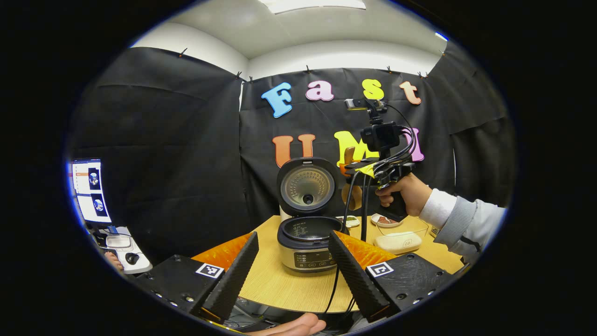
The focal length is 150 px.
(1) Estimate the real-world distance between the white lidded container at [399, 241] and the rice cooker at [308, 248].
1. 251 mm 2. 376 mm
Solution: 2
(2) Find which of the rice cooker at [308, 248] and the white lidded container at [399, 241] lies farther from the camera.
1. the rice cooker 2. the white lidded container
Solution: 2
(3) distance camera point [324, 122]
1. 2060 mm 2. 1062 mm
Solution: 2
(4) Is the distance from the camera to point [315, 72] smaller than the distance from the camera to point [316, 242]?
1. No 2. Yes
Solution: 1
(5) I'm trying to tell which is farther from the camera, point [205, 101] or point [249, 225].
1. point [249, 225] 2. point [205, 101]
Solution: 1
